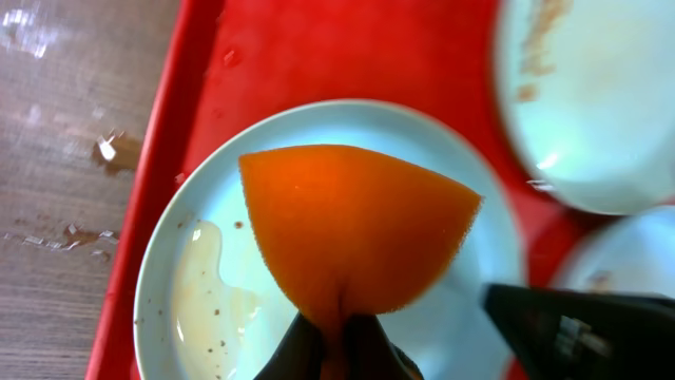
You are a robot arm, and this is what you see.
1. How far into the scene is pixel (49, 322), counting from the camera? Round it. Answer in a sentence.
Its depth is about 14 centimeters.
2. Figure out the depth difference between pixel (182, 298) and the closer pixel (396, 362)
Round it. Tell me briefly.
Approximately 10 centimeters.
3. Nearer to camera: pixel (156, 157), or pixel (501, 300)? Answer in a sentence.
Pixel (156, 157) sits closer.
